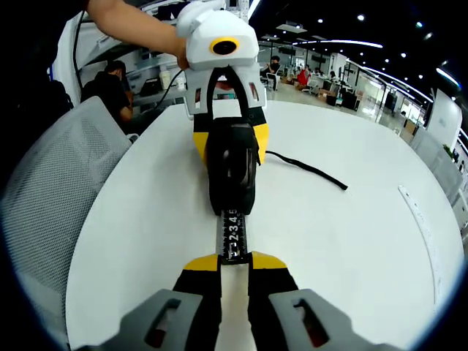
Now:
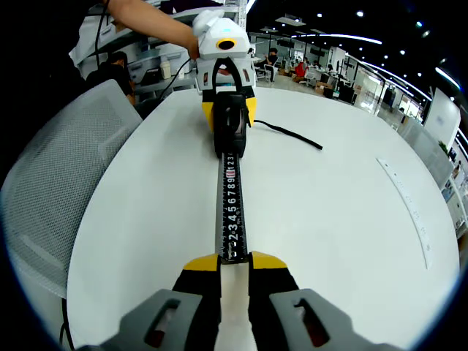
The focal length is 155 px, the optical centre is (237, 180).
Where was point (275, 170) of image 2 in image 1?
[293, 228]
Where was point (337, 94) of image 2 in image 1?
[340, 101]
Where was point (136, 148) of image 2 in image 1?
[120, 187]
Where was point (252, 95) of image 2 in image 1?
[263, 120]
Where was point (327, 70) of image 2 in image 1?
[330, 77]
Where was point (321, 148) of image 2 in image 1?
[345, 187]
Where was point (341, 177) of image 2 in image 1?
[366, 225]
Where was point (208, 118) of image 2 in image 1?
[202, 157]
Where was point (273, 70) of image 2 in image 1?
[275, 78]
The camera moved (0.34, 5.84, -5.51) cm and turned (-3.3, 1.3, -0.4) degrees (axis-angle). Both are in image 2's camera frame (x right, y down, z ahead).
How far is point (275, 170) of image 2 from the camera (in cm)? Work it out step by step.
Match in image 1: (293, 228)
Lens distortion: too large to triangulate
Depth: about 21.4 cm
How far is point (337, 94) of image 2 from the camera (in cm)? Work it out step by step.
Match in image 1: (340, 101)
Lens distortion: too large to triangulate
Depth: about 326.0 cm
